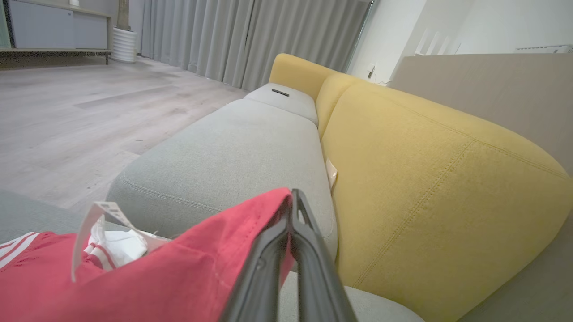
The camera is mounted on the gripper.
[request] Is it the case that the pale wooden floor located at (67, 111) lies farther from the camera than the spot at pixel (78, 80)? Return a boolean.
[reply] False
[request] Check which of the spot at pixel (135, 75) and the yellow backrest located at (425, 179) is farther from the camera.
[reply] I'd go with the spot at pixel (135, 75).
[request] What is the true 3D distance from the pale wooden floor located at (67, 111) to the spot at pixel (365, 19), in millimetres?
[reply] ~3343 millimetres
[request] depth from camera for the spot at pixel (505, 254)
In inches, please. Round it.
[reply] Estimated at 15 inches.
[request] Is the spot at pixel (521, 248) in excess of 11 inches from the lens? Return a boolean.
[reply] True
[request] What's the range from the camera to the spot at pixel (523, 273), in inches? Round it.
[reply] Depth: 16 inches.
